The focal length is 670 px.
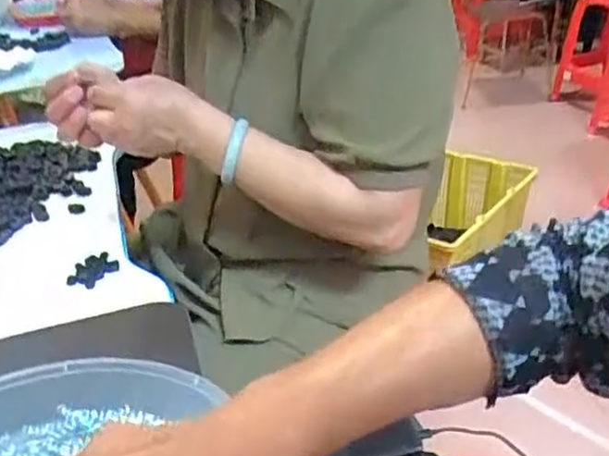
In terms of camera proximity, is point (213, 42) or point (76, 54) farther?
point (76, 54)

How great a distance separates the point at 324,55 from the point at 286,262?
0.25 meters

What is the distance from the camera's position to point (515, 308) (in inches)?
12.53

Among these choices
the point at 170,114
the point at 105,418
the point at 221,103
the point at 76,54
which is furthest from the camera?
the point at 76,54

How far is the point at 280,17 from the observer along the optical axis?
0.75m

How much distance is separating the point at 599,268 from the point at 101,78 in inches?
23.11

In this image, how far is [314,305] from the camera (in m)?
0.82

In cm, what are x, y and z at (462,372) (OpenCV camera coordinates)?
(7.6, 7.0, 31.1)

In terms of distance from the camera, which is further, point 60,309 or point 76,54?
point 76,54

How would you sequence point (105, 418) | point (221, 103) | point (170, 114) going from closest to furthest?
point (105, 418)
point (170, 114)
point (221, 103)

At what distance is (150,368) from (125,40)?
1.23 metres

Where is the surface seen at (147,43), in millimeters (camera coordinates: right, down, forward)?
(-326, -370, 1501)

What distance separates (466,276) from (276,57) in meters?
0.54

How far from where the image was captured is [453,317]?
0.32 metres

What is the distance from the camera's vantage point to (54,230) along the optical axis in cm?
89.3

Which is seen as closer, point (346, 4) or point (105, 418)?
point (105, 418)

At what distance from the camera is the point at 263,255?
83.2 centimetres

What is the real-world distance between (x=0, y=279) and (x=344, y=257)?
0.40 m

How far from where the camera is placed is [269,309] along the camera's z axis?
81.0cm

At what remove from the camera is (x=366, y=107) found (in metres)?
0.94

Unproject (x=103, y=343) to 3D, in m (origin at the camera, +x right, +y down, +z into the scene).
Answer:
(-0.153, 0.090, 0.504)

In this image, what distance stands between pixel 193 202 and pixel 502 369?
28.15 inches

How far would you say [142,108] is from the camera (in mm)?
717
